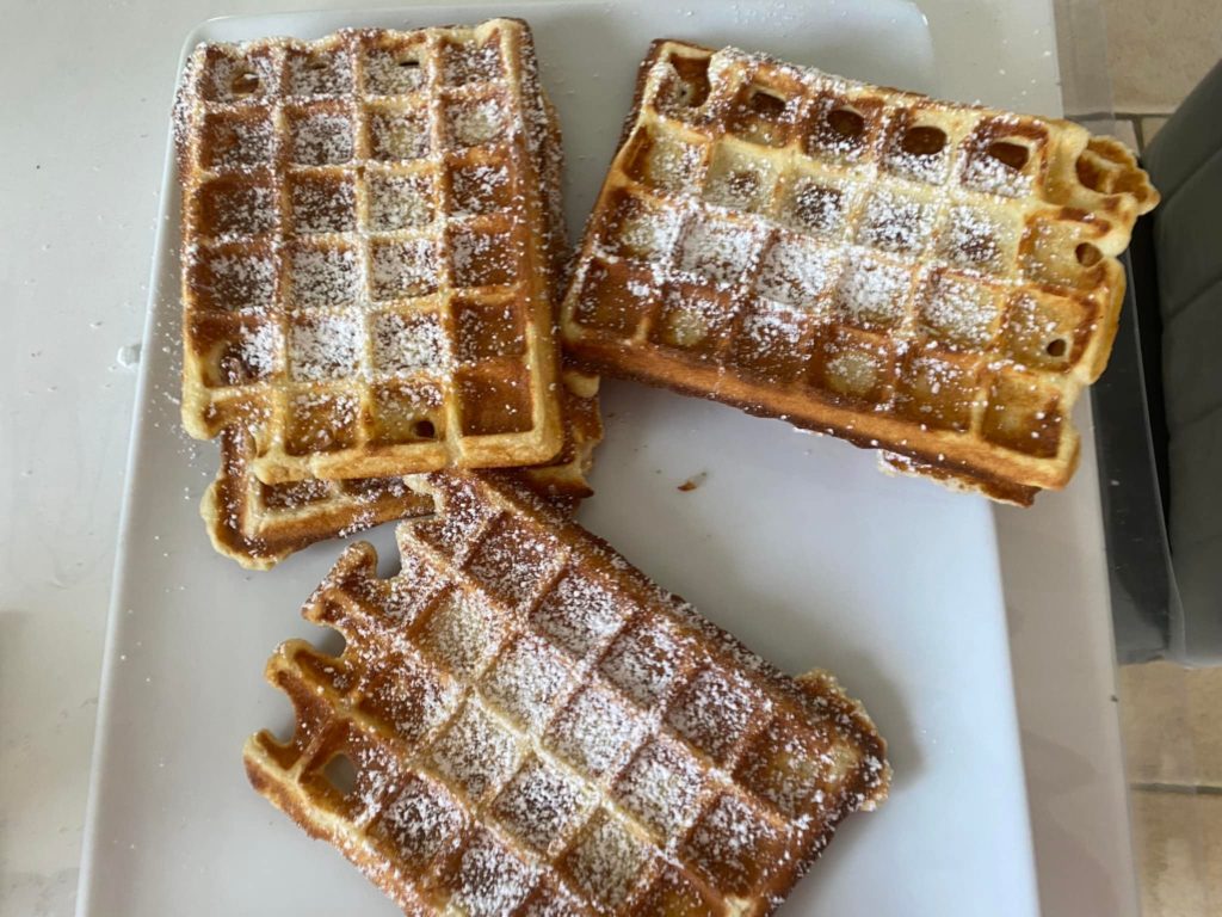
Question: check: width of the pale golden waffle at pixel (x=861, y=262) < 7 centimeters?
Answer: No

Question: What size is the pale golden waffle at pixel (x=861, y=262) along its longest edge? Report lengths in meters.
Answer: My estimate is 0.160 meters.

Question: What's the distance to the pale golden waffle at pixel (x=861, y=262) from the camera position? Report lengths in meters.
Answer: The pale golden waffle at pixel (x=861, y=262) sits about 0.386 meters away.

